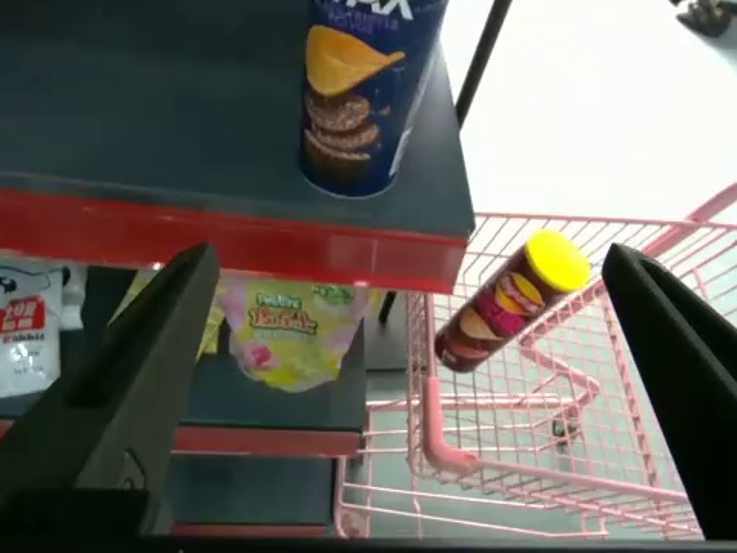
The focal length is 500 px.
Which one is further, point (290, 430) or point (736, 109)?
point (736, 109)

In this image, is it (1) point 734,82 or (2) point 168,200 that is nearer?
(2) point 168,200

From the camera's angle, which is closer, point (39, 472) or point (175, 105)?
point (39, 472)

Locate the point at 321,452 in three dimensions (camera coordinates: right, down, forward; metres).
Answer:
(-0.063, 0.237, 0.678)

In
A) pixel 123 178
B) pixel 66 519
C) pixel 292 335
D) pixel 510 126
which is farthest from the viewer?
pixel 510 126

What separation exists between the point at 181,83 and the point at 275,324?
1.015 ft

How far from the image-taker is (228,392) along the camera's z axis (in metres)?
0.658

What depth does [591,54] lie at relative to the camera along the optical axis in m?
2.626

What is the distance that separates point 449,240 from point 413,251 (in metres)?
0.023

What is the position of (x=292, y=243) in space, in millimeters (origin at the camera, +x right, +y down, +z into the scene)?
(-46, -20, 303)

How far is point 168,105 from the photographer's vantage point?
0.331 metres

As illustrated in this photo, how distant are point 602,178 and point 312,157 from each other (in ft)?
6.844

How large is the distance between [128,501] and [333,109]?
0.228 meters

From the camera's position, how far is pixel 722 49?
2.833 metres

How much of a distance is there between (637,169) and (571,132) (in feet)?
1.061

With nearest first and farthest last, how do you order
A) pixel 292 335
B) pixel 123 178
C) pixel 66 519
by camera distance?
1. pixel 66 519
2. pixel 123 178
3. pixel 292 335

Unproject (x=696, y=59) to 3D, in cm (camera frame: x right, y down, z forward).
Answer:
(179.8, -119.4, 275.0)

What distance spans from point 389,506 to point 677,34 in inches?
121.43

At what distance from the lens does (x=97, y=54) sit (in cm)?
35.1

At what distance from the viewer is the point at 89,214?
28.0 centimetres

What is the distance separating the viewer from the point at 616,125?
233.8 centimetres

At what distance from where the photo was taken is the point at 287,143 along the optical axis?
32.8 centimetres

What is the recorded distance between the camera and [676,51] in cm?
276.1
